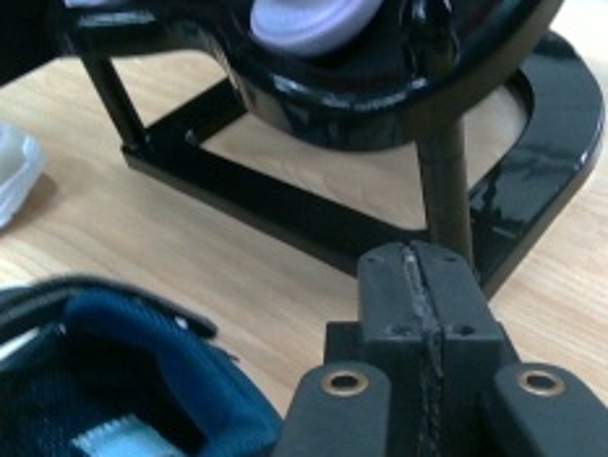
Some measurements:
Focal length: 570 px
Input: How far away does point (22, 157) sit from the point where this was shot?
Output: 14.4 inches
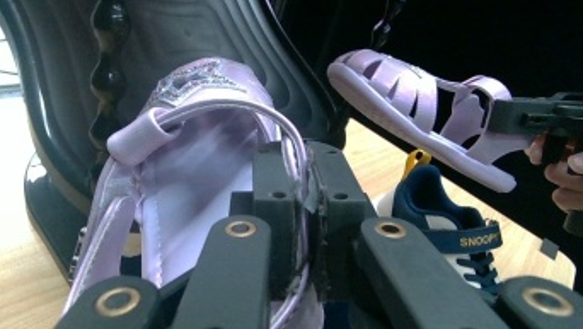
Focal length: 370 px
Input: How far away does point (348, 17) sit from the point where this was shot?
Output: 58.0 inches
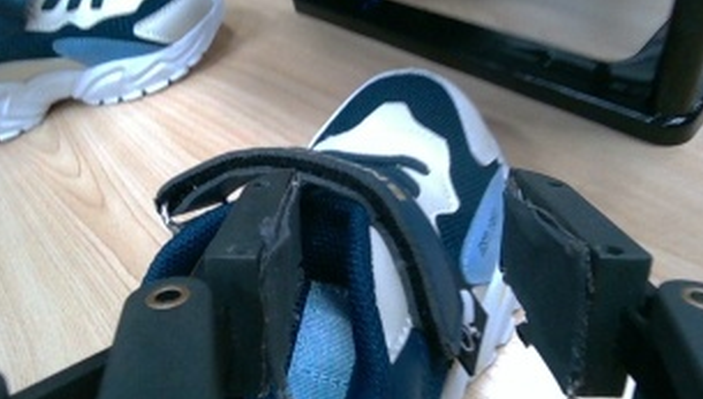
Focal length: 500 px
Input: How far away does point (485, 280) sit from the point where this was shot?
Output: 6.0 inches
